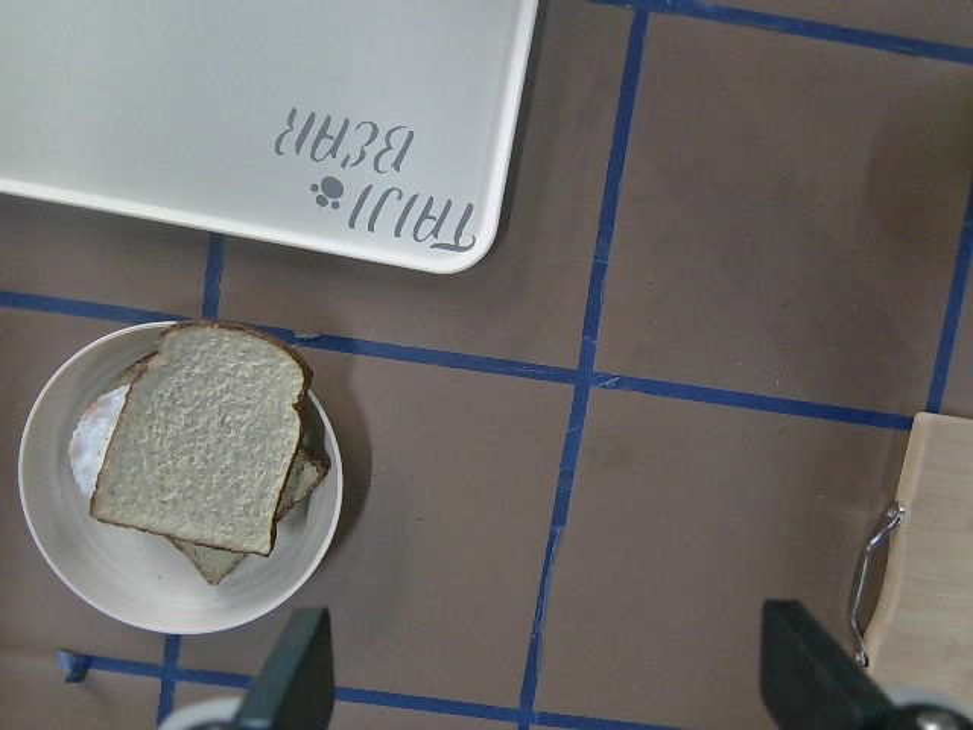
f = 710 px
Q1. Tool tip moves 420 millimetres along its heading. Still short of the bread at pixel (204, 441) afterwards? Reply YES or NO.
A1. NO

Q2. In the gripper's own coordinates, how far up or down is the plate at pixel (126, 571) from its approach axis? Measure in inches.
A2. down by 4.4 inches

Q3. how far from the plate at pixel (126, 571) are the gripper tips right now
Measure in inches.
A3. 15.8 inches

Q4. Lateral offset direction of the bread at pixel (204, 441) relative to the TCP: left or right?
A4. left

